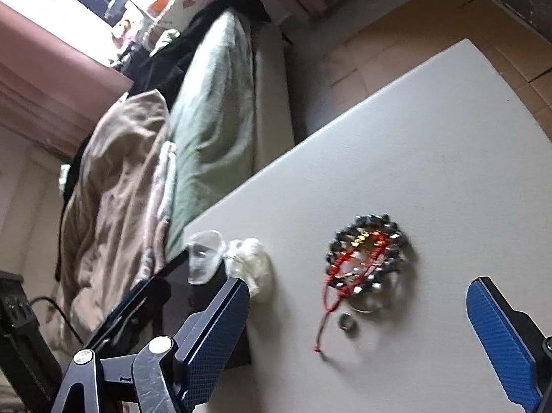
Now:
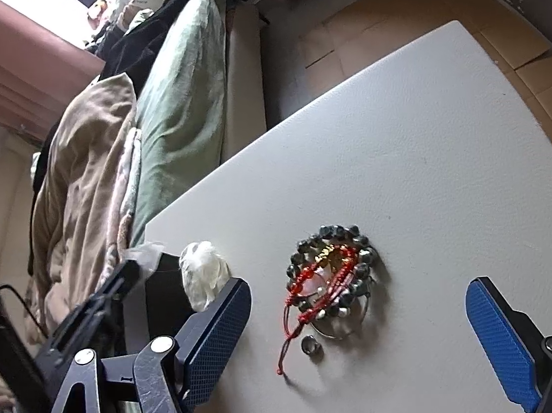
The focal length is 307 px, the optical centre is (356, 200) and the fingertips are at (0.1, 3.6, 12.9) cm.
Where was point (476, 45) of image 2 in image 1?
[485, 61]
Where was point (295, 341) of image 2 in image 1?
[333, 316]
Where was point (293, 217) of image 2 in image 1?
[331, 211]
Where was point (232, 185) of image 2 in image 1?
[271, 189]
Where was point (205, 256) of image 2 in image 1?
[251, 249]
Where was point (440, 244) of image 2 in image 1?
[460, 228]
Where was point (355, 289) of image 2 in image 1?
[387, 266]
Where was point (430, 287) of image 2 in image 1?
[452, 264]
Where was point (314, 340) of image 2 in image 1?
[349, 317]
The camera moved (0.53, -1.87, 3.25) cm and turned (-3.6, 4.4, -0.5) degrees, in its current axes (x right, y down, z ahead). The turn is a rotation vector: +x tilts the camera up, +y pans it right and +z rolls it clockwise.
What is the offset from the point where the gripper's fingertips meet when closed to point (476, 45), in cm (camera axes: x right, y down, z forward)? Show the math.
Same point in image 1: (485, 61)
Lens distortion: too large to triangulate
Depth by eye ≈ 18.2 cm
Right of the camera ≈ 8.4 cm
Down from the camera ≈ -10.8 cm
From the fingertips = (right, down, depth) - fingertips = (8.4, -10.8, 18.2) - (0.1, 3.6, 12.9) = (8.3, -14.4, 5.3) cm
Would the fingertips close on that exact spot? no
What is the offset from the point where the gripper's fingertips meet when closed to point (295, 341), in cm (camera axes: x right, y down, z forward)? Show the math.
Same point in image 1: (333, 316)
Lens distortion: too large to triangulate
Depth by eye ≈ 18.5 cm
Right of the camera ≈ -4.0 cm
Down from the camera ≈ 9.3 cm
From the fingertips = (right, down, depth) - fingertips = (-4.0, 9.3, 18.5) - (0.1, 3.6, 12.9) = (-4.1, 5.7, 5.6) cm
Would the fingertips close on that exact spot? no
